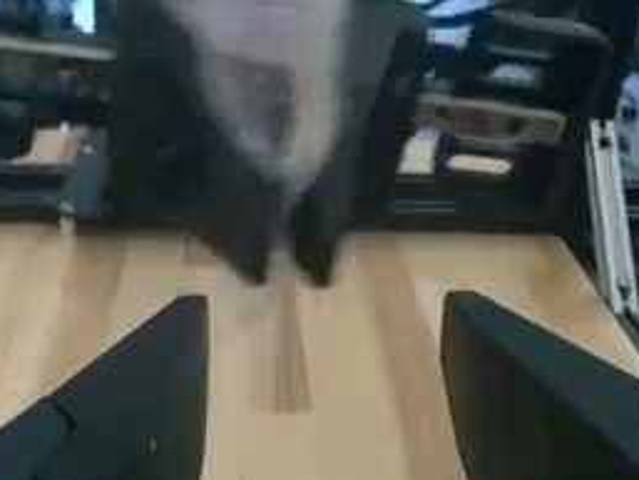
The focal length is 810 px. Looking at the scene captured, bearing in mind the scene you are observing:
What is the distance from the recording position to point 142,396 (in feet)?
0.244

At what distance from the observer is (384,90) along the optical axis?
19.1 centimetres

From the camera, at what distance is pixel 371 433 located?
48.9 cm

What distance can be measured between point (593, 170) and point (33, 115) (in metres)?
0.527

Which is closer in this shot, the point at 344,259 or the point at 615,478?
the point at 615,478

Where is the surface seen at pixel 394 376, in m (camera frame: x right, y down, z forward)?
(0.047, 0.087, 0.532)

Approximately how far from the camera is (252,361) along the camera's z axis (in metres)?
0.534

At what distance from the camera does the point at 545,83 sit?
0.742 ft

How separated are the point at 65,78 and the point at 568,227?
0.565 m

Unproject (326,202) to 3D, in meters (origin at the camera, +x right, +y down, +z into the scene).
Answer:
(0.001, -0.007, 0.142)

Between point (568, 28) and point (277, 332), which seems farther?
point (277, 332)

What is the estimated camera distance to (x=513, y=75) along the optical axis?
0.224 meters

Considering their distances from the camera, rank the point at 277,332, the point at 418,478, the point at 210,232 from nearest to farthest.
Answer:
the point at 210,232
the point at 418,478
the point at 277,332

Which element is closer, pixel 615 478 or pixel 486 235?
pixel 615 478

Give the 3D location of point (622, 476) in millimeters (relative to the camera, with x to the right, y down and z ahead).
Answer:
(24, 19, 68)

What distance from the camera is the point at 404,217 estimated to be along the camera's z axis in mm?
689

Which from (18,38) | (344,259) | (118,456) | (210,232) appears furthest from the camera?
(344,259)

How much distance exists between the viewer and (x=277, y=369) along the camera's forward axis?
0.529m

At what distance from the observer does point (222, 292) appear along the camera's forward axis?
23.52 inches

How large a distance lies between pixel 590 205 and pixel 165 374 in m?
0.618

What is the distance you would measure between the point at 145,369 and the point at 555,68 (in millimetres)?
175

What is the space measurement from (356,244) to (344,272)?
42 millimetres

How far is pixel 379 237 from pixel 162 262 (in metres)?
0.182
